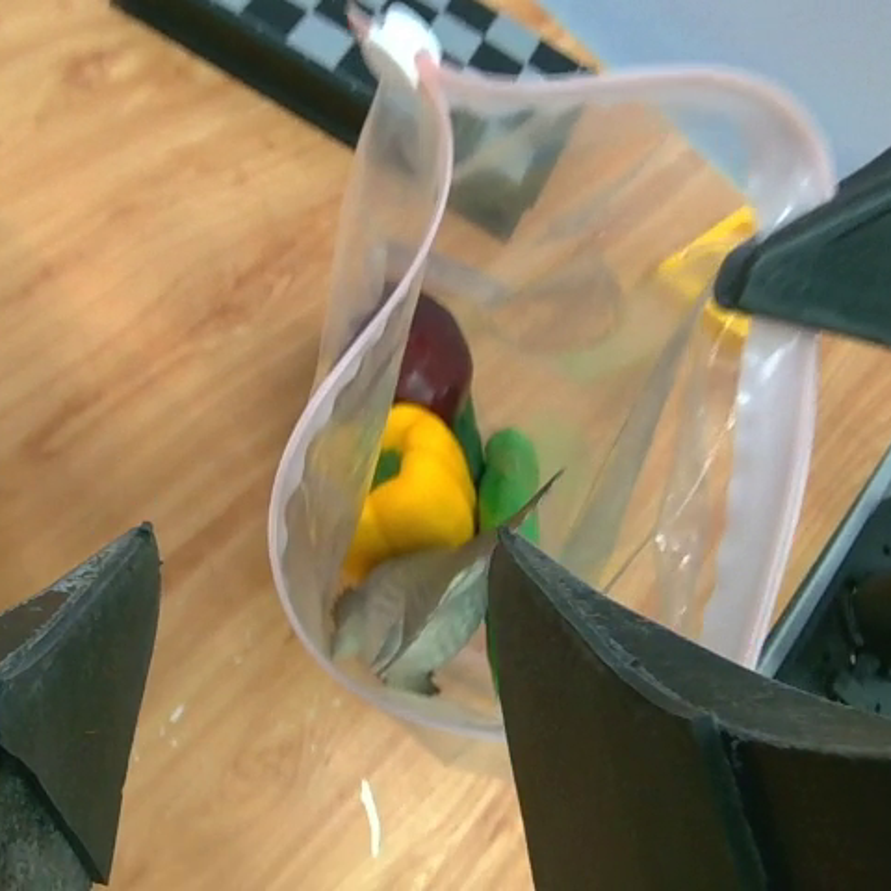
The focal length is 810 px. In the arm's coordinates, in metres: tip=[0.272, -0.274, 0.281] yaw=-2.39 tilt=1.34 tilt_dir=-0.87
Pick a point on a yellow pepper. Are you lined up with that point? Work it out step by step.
Yellow pepper: pixel (418, 509)
Going straight down, the gripper lands at: (200, 723)
Gap right in the image: about 0.078 m
Gap up in the image: about 0.078 m
Image right, in the arm's axes = (cos(yaw), sin(yaw)) = (cos(-2.39), sin(-2.39)) = (-0.731, -0.683)
Image up, in the arm's axes = (-sin(yaw), cos(yaw)) = (0.683, -0.731)
Move = gap right * image right + gap up * image up = 0.078 * (-0.731, -0.683) + 0.078 * (0.683, -0.731) = (-0.004, -0.110) m
New position = tip + move = (0.272, -0.274) + (-0.004, -0.110) = (0.268, -0.384) m
Length of the move = sqrt((-0.004)^2 + (-0.110)^2) = 0.110 m
Lined up (within 0.02 m)? 0.110 >= 0.02, so no
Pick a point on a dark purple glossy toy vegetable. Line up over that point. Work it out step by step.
Dark purple glossy toy vegetable: pixel (435, 370)
Going straight down, the gripper lands at: (200, 723)
Gap right in the image: about 0.090 m
Gap up in the image: about 0.150 m
Image right, in the arm's axes = (cos(yaw), sin(yaw)) = (cos(-2.39), sin(-2.39)) = (-0.731, -0.683)
Image up, in the arm's axes = (-sin(yaw), cos(yaw)) = (0.683, -0.731)
Move = gap right * image right + gap up * image up = 0.090 * (-0.731, -0.683) + 0.150 * (0.683, -0.731) = (0.037, -0.171) m
New position = tip + move = (0.272, -0.274) + (0.037, -0.171) = (0.309, -0.445) m
Length of the move = sqrt(0.037^2 + (-0.171)^2) = 0.175 m
Already lined up (within 0.02 m)? 0.175 >= 0.02, so no
